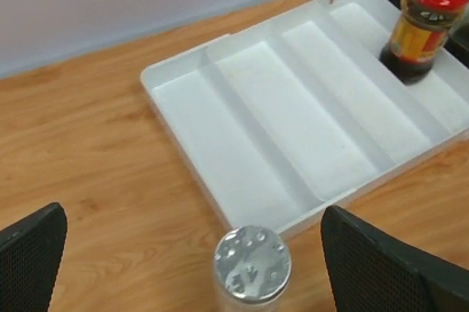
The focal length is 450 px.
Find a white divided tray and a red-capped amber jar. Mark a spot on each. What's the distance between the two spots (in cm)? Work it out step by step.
White divided tray: pixel (200, 124), depth ≈ 56.8 cm
Red-capped amber jar: pixel (429, 21), depth ≈ 48.8 cm
Gap across the image ≈ 27.4 cm
Depth gap = 56.8 − 48.8 = 8.0 cm
Straight-line distance = √(gap across the image² + depth gap²) = √(27.4² + 8.0²) = 28.5 cm
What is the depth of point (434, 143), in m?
0.496
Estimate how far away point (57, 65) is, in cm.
63.9
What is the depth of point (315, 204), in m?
0.492
